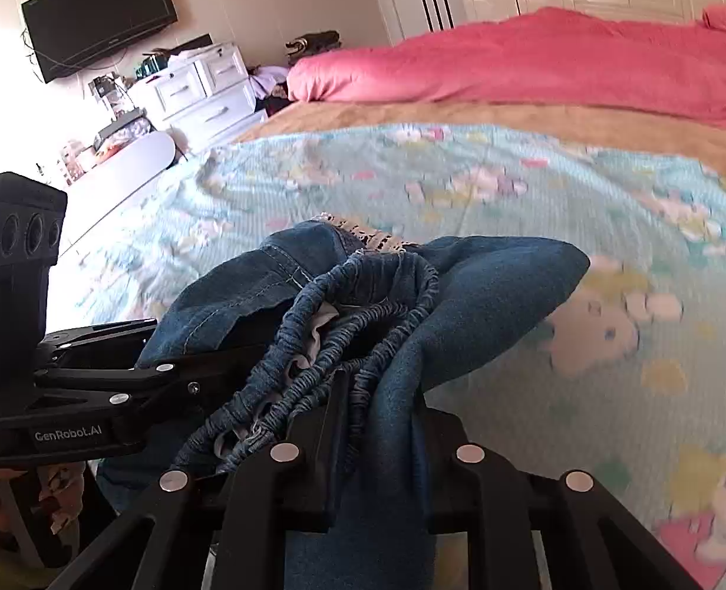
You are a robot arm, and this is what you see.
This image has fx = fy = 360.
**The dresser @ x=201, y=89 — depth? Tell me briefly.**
That's 134.4 cm.

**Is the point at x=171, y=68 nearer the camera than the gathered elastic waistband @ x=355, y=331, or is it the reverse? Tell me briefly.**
The closer one is the gathered elastic waistband @ x=355, y=331.

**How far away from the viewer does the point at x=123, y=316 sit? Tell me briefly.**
Estimated at 35.3 cm.

